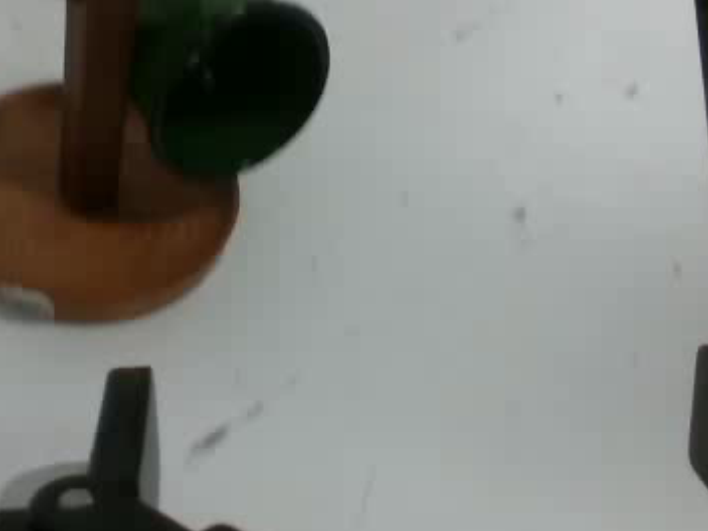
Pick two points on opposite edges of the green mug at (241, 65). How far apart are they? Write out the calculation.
Real span ≈ 9.0 cm
Edges: (133, 53), (327, 75)
Span in the image = √((327 - 133)² + (75 - 53)²) = 195 px
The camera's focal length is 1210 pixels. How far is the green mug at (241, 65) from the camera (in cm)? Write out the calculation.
Distance = focal length × real span / span in the image = 1210 × 9.0 / 195 = 55.8 cm
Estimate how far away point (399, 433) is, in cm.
54.0
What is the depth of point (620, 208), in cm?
64.8
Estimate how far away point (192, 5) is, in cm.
50.2
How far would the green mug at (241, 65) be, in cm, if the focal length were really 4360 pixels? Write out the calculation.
Distance = focal length × real span / span in the image = 4360 × 9.0 / 195 = 201.2 cm
